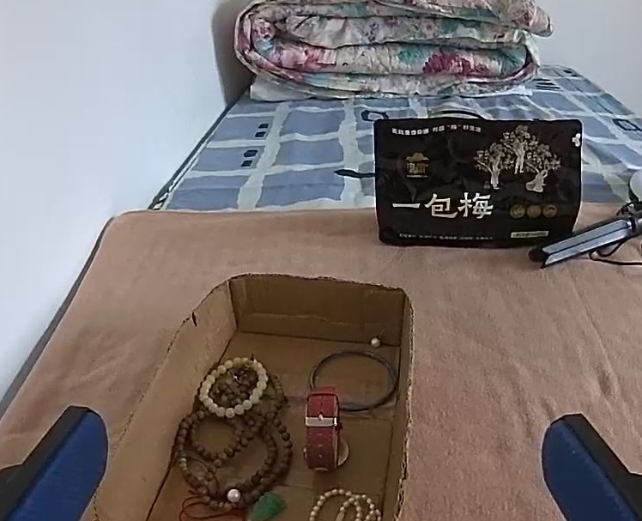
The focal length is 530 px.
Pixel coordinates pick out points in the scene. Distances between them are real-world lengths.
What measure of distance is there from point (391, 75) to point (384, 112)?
0.455 feet

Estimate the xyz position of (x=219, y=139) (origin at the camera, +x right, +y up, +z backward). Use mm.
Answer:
(-203, 242, -1028)

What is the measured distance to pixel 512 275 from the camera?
0.549 metres

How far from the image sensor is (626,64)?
1540 mm

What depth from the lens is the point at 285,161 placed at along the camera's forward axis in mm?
889

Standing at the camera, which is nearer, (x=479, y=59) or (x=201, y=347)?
(x=201, y=347)

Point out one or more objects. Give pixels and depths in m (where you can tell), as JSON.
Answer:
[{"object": "folded floral quilt", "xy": [391, 28], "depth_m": 1.129}, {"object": "black snack bag", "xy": [480, 196], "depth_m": 0.566}, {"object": "pink blanket", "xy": [489, 409], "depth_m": 0.396}, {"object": "cream bead bracelet", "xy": [233, 388]}, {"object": "red watch", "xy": [322, 427], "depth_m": 0.325}, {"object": "thin black bangle", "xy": [354, 381]}]

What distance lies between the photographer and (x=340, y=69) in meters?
1.164

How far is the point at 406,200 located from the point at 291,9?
28.59 inches

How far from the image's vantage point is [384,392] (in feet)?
1.360

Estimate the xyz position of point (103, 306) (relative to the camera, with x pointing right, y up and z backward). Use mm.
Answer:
(-233, -49, -534)

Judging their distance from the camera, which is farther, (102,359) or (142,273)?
(142,273)

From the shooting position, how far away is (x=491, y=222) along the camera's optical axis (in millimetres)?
578

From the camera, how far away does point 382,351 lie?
17.99 inches

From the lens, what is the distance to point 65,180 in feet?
1.841

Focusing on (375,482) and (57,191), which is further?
(57,191)

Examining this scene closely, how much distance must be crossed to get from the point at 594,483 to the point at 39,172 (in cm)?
56.9

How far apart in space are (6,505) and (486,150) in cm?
55.4
